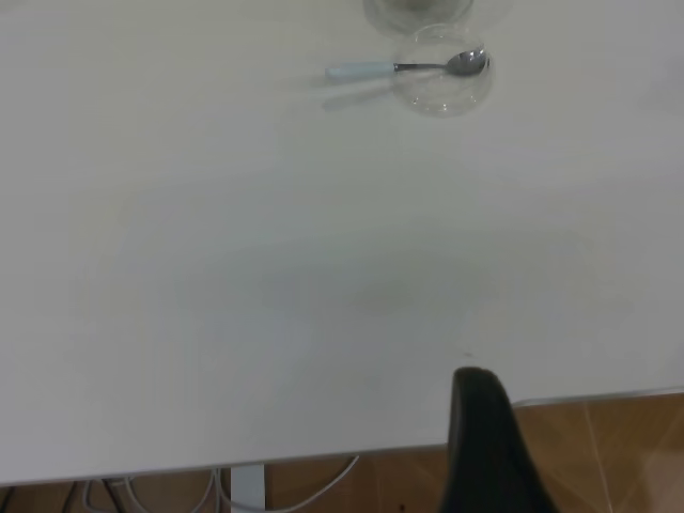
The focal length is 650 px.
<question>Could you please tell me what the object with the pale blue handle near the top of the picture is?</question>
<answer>A spoon</answer>
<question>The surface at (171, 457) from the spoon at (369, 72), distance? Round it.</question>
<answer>14 in.</answer>
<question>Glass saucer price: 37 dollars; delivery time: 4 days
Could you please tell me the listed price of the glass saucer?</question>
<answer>37 dollars</answer>
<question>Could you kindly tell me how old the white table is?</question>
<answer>Can't tell from the photo</answer>
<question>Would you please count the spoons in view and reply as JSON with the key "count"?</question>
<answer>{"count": 1}</answer>
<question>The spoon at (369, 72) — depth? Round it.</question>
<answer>23 in.</answer>
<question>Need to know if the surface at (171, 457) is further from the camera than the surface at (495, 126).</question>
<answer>No.</answer>
